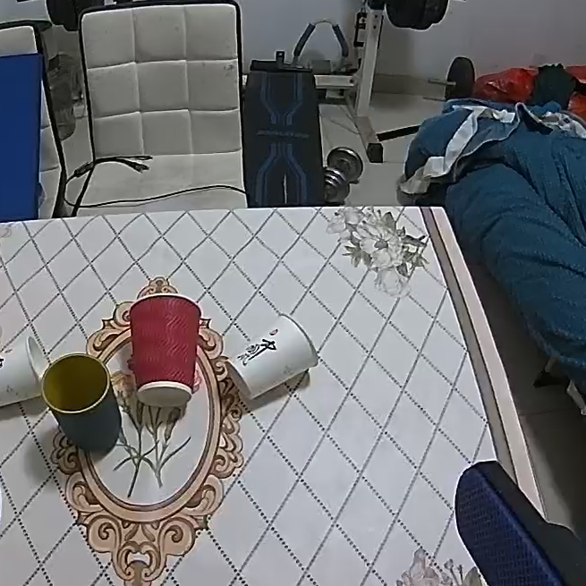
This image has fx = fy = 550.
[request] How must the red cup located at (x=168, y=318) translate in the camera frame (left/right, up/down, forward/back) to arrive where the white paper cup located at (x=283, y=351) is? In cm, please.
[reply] Right 13.0 cm; down 3.6 cm; back 1.1 cm.
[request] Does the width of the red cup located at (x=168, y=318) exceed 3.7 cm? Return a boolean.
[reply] True
